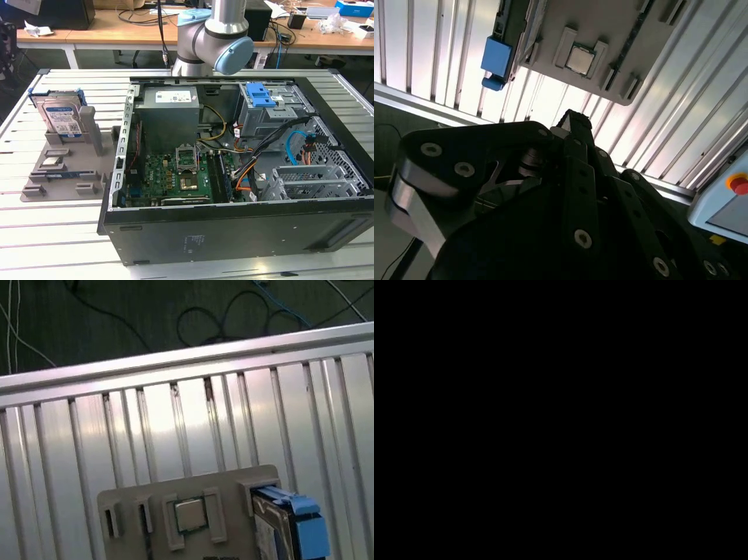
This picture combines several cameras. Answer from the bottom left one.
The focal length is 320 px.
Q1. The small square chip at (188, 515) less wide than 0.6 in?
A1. Nope

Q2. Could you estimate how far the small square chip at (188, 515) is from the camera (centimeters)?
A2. 35.6 cm

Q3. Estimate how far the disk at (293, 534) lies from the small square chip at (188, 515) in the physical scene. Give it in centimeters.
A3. 15.5 cm

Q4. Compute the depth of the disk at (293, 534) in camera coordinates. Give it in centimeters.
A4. 22.2 cm

